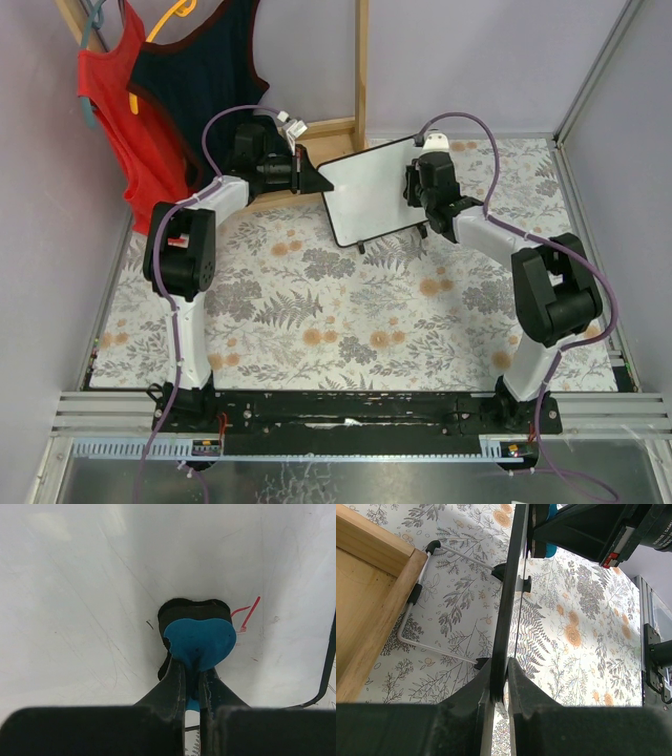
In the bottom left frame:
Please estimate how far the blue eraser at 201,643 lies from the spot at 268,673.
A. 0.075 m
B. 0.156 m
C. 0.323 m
A
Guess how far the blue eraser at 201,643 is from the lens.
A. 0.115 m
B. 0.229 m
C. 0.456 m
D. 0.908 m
A
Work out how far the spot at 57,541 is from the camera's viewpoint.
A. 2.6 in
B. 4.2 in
B
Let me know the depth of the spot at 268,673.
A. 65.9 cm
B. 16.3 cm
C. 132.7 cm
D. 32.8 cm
B
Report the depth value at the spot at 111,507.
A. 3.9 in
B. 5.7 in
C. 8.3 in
A
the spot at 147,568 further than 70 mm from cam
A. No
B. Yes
B
